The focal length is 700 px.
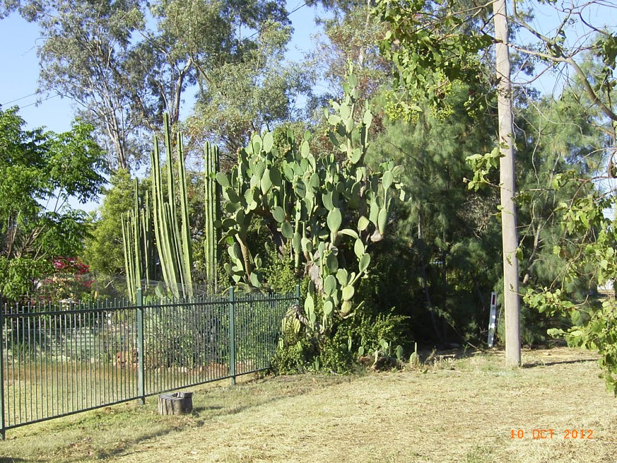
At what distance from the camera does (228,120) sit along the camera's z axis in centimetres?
2262

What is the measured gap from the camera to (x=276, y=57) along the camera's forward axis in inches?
976

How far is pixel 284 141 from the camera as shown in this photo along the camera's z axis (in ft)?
57.9

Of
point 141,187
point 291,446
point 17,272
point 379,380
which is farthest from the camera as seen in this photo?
point 141,187

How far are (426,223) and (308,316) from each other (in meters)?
4.72

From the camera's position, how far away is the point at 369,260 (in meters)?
12.1

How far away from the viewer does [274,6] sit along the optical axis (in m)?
30.7

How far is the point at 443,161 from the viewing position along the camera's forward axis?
15.5 metres

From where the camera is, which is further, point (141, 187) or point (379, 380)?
point (141, 187)

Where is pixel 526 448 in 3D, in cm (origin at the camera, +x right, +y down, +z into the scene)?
(208, 207, 664)

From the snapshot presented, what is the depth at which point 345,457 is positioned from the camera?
6570mm

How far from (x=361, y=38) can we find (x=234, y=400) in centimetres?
1585

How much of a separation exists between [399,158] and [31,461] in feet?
36.1

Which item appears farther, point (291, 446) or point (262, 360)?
point (262, 360)

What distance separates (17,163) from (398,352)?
9.15 m

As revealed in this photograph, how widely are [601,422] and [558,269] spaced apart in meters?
7.71

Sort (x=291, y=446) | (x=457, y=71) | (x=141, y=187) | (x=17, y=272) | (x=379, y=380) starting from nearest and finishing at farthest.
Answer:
(x=457, y=71), (x=291, y=446), (x=379, y=380), (x=17, y=272), (x=141, y=187)

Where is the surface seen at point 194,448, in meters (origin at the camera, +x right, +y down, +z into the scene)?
(-1.15, 2.19, 7.03)

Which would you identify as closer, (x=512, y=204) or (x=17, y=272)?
(x=512, y=204)

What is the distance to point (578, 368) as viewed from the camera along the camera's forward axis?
12.5 meters

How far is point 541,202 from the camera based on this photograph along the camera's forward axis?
49.8ft

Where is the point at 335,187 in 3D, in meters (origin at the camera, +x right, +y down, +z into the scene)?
(0.48, -0.80, 12.58)

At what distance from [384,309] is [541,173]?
15.6ft
